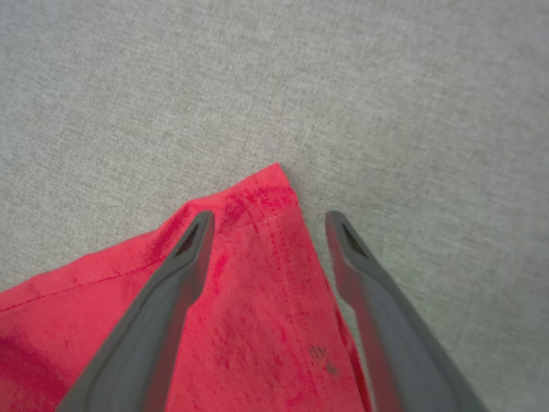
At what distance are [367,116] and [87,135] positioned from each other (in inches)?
5.42

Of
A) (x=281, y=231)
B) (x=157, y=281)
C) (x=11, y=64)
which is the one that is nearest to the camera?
(x=157, y=281)

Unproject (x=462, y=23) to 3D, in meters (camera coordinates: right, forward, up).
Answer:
(0.090, 0.131, 0.087)

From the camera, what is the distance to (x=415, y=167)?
0.412 ft

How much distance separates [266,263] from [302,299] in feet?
0.070

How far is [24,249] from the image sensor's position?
5.35 inches

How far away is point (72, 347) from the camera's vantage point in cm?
13.1

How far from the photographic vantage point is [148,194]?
0.433ft

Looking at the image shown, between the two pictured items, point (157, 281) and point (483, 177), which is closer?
point (157, 281)

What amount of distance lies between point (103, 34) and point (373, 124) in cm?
14.7

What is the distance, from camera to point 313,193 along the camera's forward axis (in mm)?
127

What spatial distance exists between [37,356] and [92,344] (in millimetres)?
34

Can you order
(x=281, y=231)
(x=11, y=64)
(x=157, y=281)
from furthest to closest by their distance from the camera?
(x=11, y=64) > (x=281, y=231) > (x=157, y=281)

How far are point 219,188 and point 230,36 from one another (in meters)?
0.076

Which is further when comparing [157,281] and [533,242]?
[533,242]

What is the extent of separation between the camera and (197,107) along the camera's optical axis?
13.3cm

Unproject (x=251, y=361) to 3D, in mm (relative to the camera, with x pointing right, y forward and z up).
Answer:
(-10, 121, -68)

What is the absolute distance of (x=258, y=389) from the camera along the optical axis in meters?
0.121

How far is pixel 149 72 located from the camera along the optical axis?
0.137 m

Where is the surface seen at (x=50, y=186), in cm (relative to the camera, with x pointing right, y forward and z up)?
(-11.5, 13.6, 1.0)

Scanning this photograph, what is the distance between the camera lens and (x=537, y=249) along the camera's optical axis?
4.74 inches
